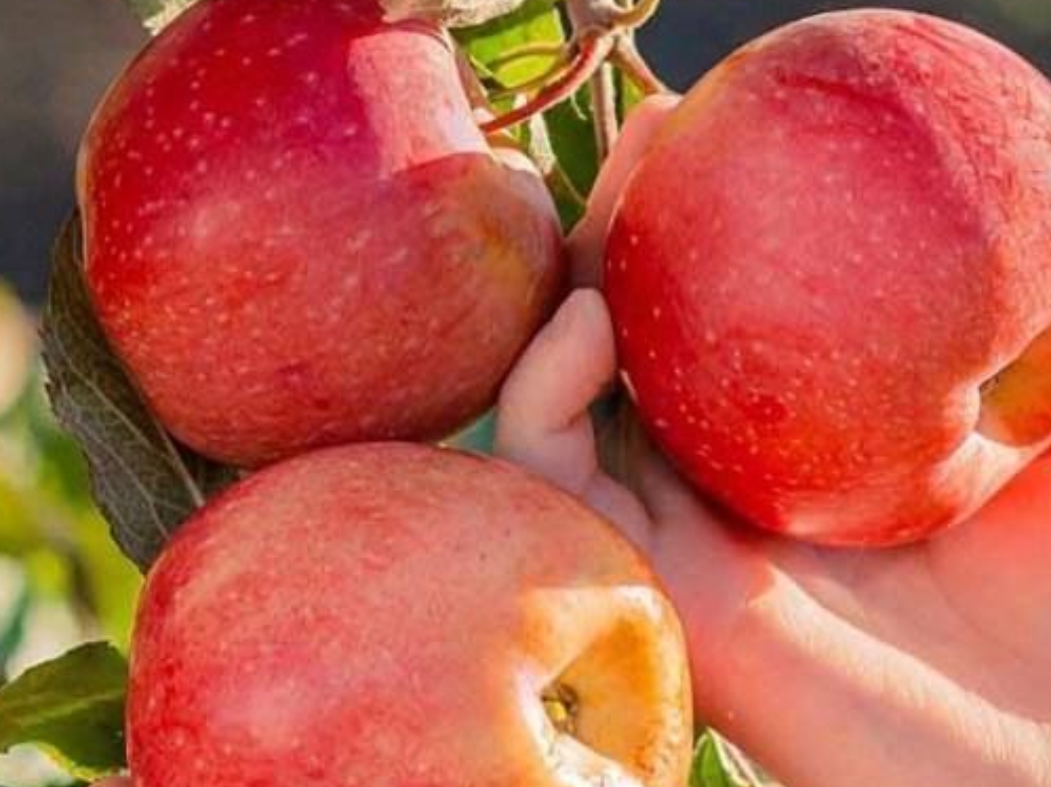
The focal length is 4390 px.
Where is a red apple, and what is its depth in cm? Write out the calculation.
Location: (405, 699)
Endpoints: (135, 674), (689, 727)
Size in the image = sqrt((689 - 135)**2 + (727 - 674)**2) = 557 px
Actual size ~ 7.7 cm
Distance = focal length * actual size / size in the image = 4390 * 7.7 / 557 = 60.7 cm
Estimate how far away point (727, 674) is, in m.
0.673
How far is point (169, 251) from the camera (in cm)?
62.6
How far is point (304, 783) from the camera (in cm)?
60.5
